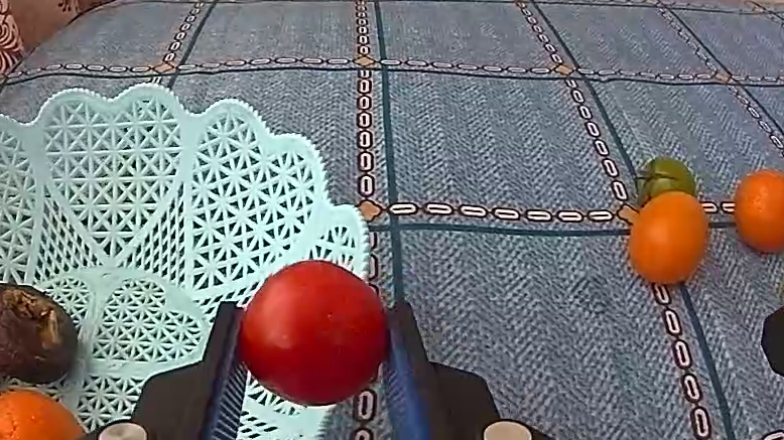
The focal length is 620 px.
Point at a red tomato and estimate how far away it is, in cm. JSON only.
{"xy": [313, 333], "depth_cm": 10.7}
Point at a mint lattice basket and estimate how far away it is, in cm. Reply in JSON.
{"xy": [135, 173], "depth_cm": 26.5}
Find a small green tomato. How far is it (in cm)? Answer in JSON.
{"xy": [666, 177], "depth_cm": 25.3}
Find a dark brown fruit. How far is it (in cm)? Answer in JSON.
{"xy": [25, 333], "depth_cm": 19.1}
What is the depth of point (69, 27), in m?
0.455
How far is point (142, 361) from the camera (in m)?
0.215
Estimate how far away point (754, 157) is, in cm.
28.9
